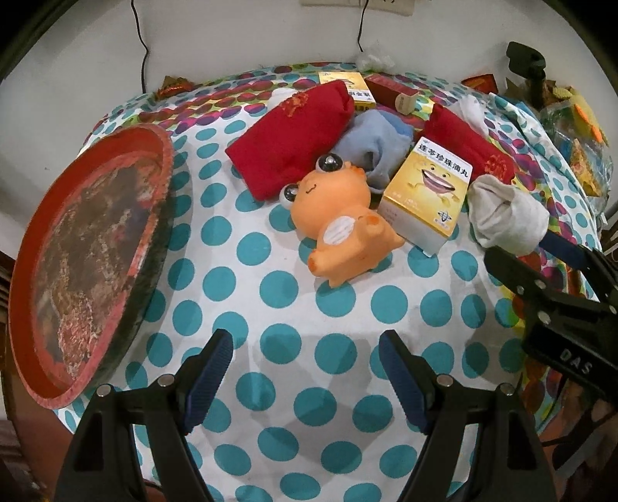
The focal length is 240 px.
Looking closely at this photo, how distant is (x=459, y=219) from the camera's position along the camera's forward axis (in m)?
0.162

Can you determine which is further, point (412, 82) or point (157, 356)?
point (412, 82)

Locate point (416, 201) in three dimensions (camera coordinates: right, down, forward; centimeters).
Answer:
(7.1, -4.1, 13.4)

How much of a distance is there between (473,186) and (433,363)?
0.454 ft

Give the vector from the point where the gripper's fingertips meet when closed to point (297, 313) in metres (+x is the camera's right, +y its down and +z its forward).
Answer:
(-0.005, -0.006, 0.012)

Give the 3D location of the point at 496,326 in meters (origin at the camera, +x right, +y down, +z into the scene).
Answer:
(0.140, 0.043, 0.127)

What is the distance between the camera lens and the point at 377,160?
13.6 cm

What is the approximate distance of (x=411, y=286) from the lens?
0.144 m

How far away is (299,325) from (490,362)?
0.456ft

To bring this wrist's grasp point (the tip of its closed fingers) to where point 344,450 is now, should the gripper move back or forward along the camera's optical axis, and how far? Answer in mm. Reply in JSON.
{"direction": "back", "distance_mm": 22}

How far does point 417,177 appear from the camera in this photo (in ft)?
0.465

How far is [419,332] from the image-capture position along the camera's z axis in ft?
0.436

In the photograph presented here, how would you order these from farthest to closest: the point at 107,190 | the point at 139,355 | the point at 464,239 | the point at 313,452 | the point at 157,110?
the point at 157,110 > the point at 107,190 > the point at 464,239 > the point at 139,355 > the point at 313,452

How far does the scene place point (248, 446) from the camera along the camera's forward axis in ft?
0.365

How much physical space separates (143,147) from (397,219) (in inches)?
11.44

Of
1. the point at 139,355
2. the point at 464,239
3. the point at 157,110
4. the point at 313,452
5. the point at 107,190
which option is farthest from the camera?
the point at 157,110

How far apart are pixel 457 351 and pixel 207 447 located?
175mm

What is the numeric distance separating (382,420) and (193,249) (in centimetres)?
17.3

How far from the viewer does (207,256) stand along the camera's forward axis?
0.160 meters

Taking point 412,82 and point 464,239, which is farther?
point 412,82

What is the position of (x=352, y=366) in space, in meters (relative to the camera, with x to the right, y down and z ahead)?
(0.028, 0.059, 0.128)

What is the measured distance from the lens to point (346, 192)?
12.2 cm

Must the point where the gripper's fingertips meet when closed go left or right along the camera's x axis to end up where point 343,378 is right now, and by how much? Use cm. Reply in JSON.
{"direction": "right", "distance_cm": 2.3}

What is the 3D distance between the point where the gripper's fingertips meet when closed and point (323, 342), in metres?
0.016

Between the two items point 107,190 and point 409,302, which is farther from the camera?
point 107,190

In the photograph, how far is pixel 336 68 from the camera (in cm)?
27.0

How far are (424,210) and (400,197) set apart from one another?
1.7 centimetres
